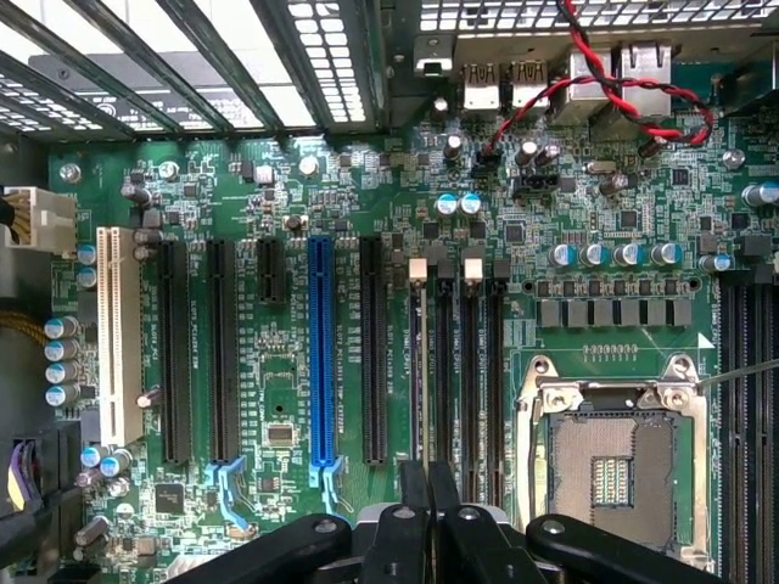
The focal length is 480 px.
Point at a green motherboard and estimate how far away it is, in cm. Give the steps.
Position in the image: (442, 304)
Edge pixels: (80, 355), (722, 342)
Size in the image = √((722 - 80)² + (355 - 342)²) = 642 px
Actual size ≈ 26.4 cm
Depth = focal length × actual size / size in the image = 480 × 26.4 / 642 = 19.7 cm
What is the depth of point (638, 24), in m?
0.153
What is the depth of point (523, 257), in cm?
19.4
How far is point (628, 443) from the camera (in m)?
0.192
